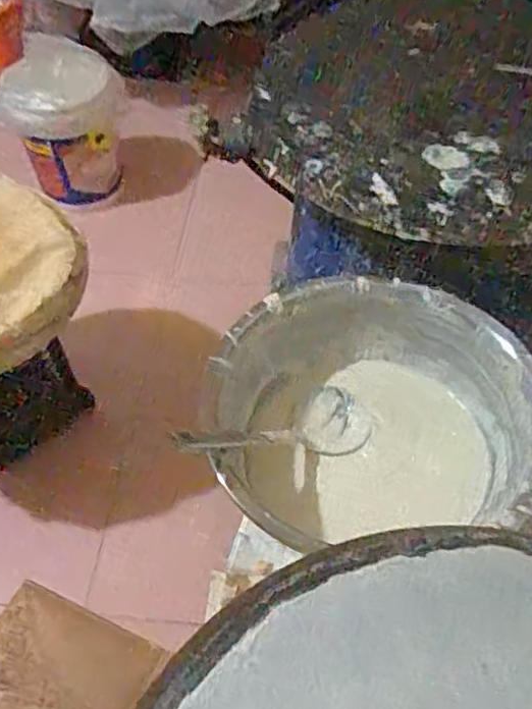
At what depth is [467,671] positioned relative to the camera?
42.3 cm

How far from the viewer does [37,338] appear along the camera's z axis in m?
1.104

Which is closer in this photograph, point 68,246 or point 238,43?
point 68,246

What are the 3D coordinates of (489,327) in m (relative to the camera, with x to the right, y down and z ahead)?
(0.292, -0.030, 0.842)

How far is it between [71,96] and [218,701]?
170.7cm

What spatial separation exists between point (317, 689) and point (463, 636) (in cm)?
11.2

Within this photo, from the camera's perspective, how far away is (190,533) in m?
1.410

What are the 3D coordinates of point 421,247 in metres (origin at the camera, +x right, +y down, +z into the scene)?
(0.211, -0.139, 0.890)

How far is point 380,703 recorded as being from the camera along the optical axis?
1.351ft

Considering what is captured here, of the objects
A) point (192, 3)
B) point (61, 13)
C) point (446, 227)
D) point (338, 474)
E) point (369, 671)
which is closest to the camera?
point (369, 671)

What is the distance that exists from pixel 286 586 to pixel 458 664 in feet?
0.438

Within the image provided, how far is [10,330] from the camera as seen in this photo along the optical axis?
42.88 inches

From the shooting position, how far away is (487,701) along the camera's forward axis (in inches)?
16.09

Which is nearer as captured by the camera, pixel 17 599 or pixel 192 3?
pixel 17 599

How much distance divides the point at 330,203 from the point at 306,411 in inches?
11.62

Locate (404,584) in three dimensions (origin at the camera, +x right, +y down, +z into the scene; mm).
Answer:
(104, 175, 465)

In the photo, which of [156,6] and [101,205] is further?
[101,205]

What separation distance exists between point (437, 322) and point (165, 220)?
4.367ft

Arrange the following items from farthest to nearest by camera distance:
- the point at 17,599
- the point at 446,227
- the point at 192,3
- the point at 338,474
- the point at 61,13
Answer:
the point at 61,13 → the point at 192,3 → the point at 17,599 → the point at 338,474 → the point at 446,227

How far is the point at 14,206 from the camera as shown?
1.234 m

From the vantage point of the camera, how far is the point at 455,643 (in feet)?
1.432

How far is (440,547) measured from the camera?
0.487 meters

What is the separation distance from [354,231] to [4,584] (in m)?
1.039
